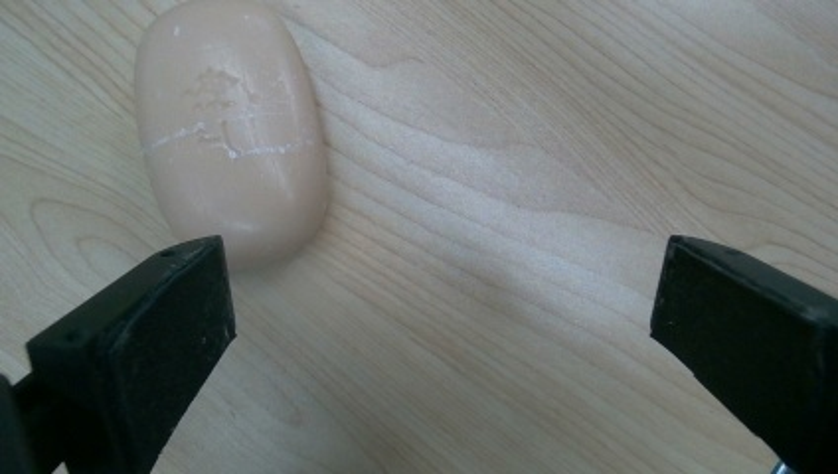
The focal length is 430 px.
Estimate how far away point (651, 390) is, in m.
0.154
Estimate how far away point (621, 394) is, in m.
0.153
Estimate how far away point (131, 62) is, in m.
0.159
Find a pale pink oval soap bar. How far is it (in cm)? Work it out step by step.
Location: (232, 135)
Edge pixels: (145, 150), (314, 113)
Size in pixels = sqrt((314 - 145)**2 + (150 - 113)**2) = 173 px
Real size ~ 5.4 cm
Distance from the camera = focal length * real size / size in pixels = 430 * 5.4 / 173 = 13.4 cm
